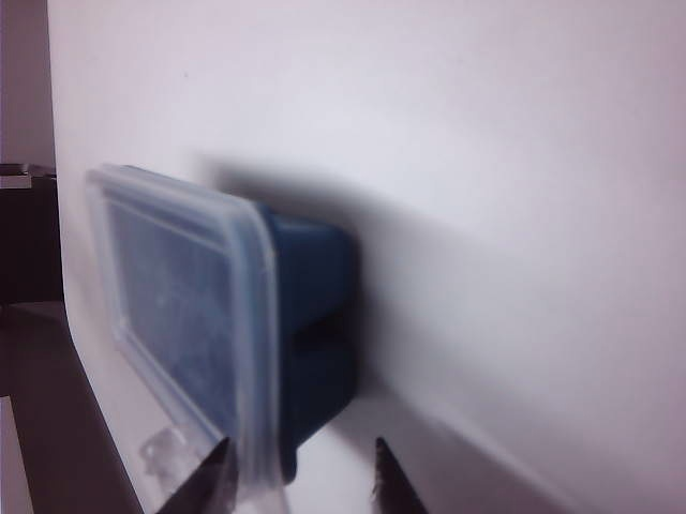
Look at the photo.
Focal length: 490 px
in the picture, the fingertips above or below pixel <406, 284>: below
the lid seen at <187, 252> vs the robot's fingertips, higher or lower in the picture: higher
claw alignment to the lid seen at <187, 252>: 3 cm left, 2 cm up
